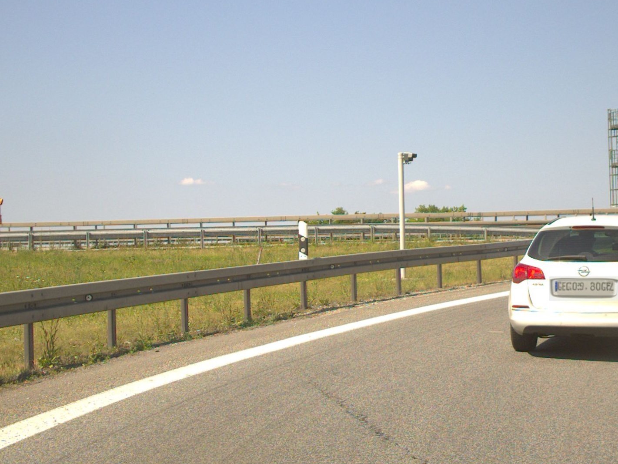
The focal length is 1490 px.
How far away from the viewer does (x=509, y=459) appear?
935 cm

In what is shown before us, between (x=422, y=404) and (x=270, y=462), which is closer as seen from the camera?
(x=270, y=462)

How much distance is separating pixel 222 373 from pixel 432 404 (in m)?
2.53

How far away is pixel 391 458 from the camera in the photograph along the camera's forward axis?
9172mm

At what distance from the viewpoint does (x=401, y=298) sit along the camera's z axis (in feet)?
77.8

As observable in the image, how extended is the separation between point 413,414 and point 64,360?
4251 mm

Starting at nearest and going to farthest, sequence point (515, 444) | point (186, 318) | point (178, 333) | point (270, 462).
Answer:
point (270, 462) < point (515, 444) < point (178, 333) < point (186, 318)

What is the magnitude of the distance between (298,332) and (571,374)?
4.55m

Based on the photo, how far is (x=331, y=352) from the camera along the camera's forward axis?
15.7m

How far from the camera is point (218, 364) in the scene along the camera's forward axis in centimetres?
1433

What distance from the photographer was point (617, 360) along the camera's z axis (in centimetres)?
1546

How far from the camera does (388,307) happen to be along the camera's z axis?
2166 cm

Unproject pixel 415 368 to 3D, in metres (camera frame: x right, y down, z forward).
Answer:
(1.03, 1.31, 14.42)

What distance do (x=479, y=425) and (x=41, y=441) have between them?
10.5ft

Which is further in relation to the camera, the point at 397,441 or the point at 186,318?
the point at 186,318

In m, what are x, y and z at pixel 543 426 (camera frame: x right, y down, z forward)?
(1.69, 1.39, 10.74)

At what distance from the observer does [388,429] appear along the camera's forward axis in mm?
10583

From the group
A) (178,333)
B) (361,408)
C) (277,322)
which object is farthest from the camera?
(277,322)

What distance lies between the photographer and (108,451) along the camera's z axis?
9287 millimetres

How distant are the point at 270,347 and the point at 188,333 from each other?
5.44 ft

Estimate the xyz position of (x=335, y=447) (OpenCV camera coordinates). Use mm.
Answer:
(170, 1385, 9651)

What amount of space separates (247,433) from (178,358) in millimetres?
4691

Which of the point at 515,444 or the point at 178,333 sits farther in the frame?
the point at 178,333
